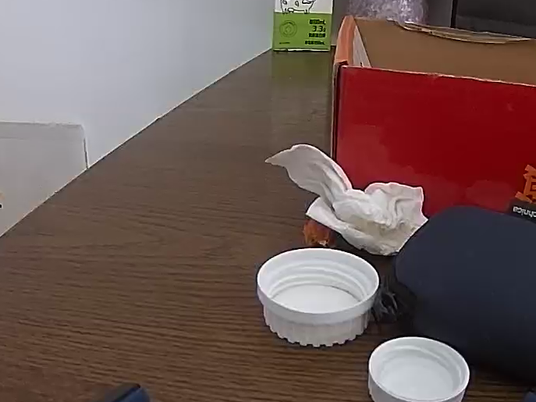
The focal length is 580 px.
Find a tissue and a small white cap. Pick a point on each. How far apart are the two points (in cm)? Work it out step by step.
Tissue: at (378, 221), depth: about 22.7 cm
Small white cap: at (417, 379), depth: about 16.6 cm
Gap in the image plane: about 4.9 cm
Depth gap = 22.7 - 16.6 = 6.1 cm
Distance = sqrt(gap in the image plane^2 + depth gap^2) = sqrt(4.9^2 + 6.1^2) = 7.8 cm
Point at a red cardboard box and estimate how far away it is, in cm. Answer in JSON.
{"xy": [473, 119], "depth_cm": 24.8}
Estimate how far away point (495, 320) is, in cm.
17.2
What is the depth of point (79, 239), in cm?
24.9
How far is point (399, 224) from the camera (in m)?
0.243
